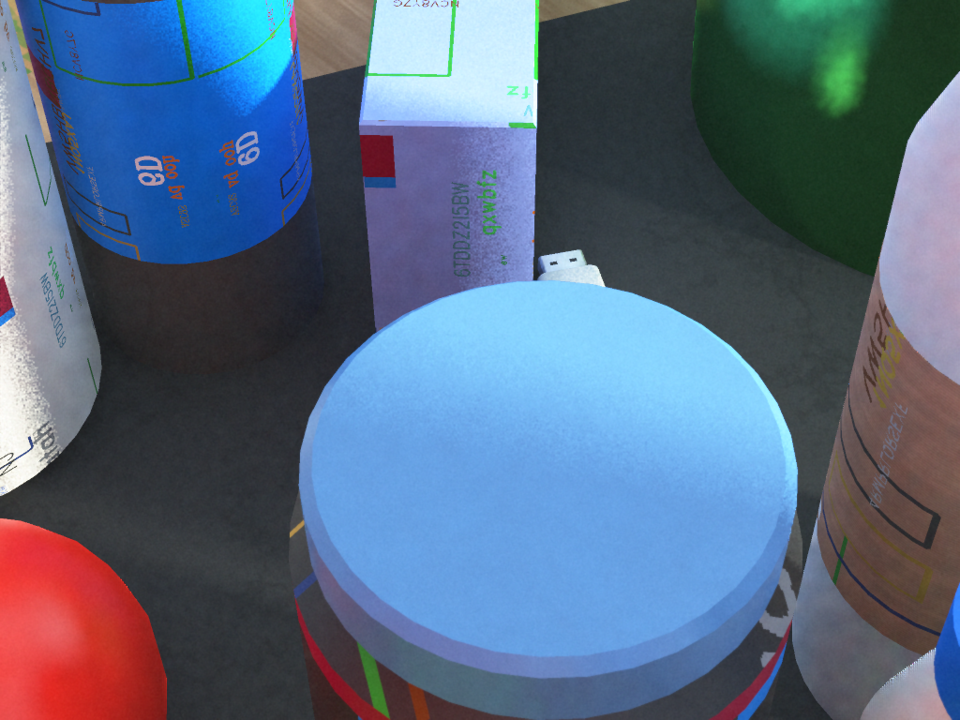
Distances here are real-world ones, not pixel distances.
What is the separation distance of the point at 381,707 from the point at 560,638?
31 mm

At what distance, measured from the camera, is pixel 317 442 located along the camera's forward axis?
0.808ft

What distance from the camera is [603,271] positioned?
1.485 ft

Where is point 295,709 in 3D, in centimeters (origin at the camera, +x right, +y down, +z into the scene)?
(-4.0, 7.5, 36.7)

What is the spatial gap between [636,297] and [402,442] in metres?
0.045

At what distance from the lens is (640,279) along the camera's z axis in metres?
0.450

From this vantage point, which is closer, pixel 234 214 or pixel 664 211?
pixel 234 214

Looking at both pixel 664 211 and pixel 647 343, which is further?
pixel 664 211

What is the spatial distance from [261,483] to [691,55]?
0.197m

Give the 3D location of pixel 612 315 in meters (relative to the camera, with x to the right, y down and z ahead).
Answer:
(0.020, -0.007, 0.262)

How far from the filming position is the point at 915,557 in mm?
310

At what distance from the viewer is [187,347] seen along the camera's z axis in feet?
1.385

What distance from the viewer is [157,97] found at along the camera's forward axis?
1.187ft

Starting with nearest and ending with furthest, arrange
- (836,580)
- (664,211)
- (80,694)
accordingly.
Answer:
(80,694), (836,580), (664,211)

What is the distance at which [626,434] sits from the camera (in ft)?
0.810

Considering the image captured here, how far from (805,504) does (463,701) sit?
0.188 metres

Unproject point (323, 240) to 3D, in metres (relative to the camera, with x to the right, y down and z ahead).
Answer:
(-0.042, -0.032, 0.461)

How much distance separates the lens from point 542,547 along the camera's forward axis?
23.4cm

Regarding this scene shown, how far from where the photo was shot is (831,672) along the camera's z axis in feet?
1.168

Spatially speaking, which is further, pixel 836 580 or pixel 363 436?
pixel 836 580

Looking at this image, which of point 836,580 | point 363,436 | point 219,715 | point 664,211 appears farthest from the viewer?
point 664,211

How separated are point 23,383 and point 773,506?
0.204 m
